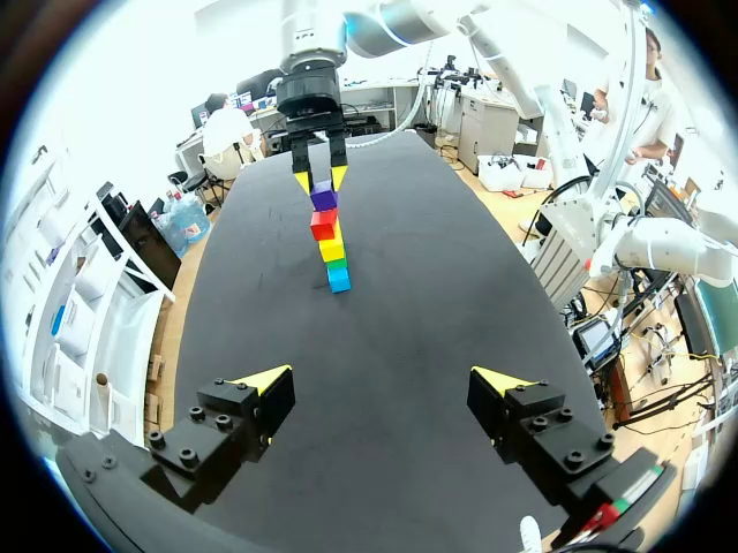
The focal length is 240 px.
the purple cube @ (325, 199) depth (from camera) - 31.6 centimeters.
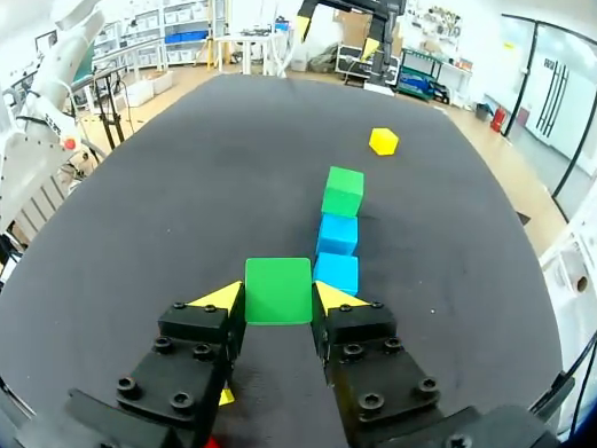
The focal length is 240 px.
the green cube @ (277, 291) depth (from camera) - 10.0 centimeters.
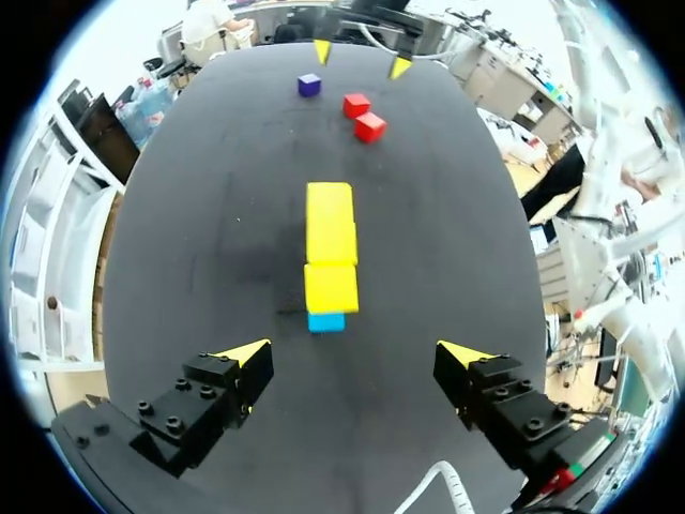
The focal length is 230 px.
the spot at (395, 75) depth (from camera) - 21.7 centimeters.
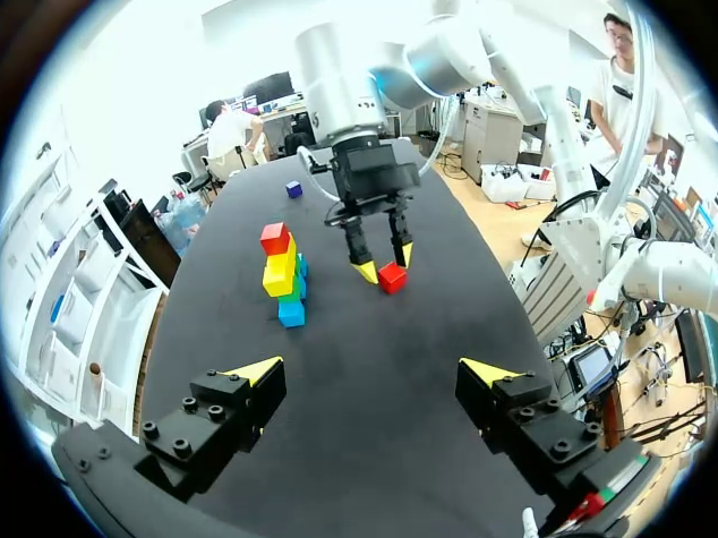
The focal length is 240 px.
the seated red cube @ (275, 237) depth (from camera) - 29.1 centimeters.
